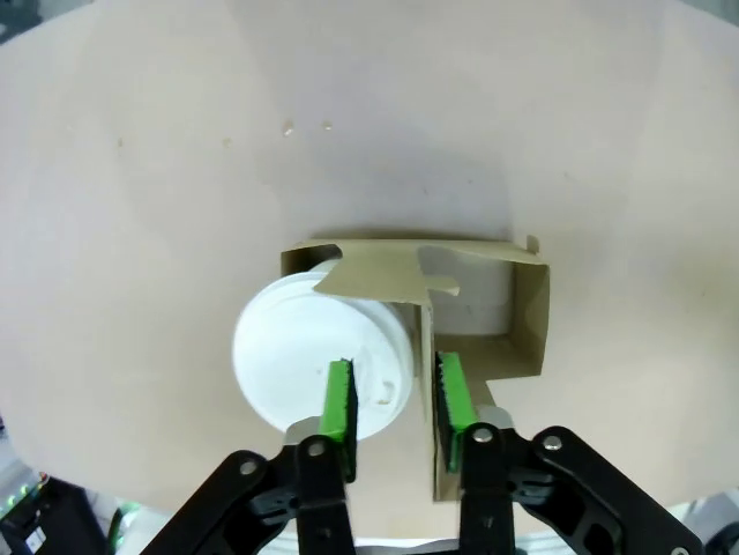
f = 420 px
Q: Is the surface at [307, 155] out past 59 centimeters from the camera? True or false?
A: false
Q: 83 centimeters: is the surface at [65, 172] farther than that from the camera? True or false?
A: false
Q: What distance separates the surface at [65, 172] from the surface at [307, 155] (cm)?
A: 25.3 centimeters
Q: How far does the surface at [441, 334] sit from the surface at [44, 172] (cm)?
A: 43.2 centimeters
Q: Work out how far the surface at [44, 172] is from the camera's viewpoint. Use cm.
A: 33.8 centimeters
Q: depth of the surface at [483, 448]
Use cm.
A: 9.7 centimeters
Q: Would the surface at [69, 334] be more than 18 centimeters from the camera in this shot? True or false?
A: true
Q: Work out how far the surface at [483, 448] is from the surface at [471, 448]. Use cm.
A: 0.3 centimeters
